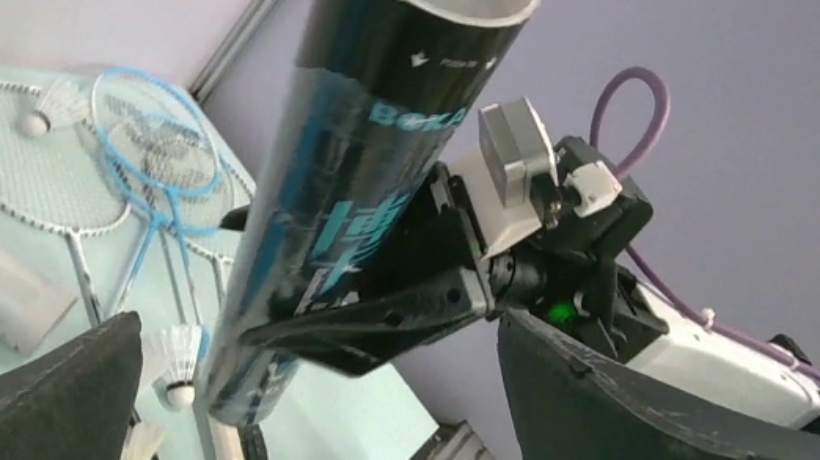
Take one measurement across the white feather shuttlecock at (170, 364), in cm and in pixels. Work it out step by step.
Real size ≈ 7.4 cm
Edges: (166, 398), (176, 325)
Size in the image = √((176 - 166)² + (398 - 325)²) = 74 px
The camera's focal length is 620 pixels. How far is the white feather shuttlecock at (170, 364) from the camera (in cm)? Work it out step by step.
Distance from the camera = focal length × real size / size in the image = 620 × 7.4 / 74 = 62.0 cm
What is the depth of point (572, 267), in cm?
37.8
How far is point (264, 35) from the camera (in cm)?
104.3
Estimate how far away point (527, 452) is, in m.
0.13
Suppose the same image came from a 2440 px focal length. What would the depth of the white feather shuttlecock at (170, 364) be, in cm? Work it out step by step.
Distance from the camera = focal length × real size / size in the image = 2440 × 7.4 / 74 = 244.0 cm
